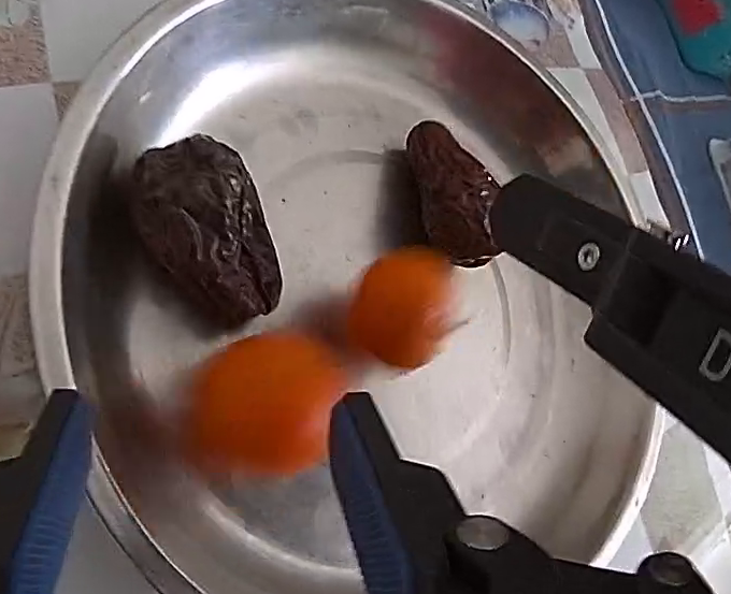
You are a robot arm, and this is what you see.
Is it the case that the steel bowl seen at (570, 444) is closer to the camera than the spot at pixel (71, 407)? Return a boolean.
False
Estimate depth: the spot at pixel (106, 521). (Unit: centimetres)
Approx. 13.1 cm.
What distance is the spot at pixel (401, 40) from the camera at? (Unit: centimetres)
Approx. 23.4 cm.
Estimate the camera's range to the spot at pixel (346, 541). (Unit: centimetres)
Approx. 19.3 cm.
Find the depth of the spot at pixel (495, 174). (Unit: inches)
Approx. 10.2 in.
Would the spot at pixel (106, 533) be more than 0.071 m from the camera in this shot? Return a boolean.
True
